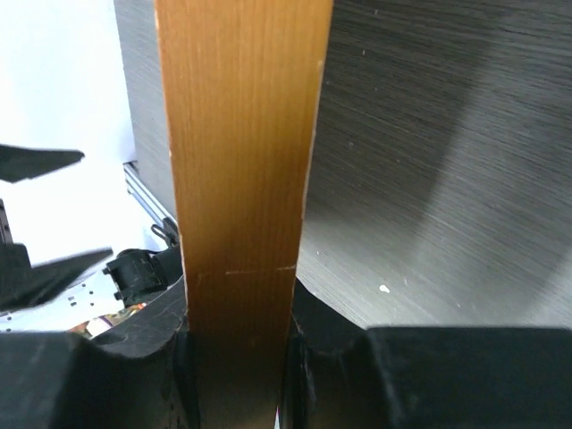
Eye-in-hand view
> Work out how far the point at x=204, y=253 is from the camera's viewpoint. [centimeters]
It's roughly 7 cm from the lens.
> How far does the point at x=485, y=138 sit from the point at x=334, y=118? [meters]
Somewhere around 0.12 m.
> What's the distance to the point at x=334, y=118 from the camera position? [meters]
It's 0.32 m away.
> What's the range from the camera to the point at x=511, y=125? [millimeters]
It's roughly 227 mm from the lens.
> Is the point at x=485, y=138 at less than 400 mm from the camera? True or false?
True
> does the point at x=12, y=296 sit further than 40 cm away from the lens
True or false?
False
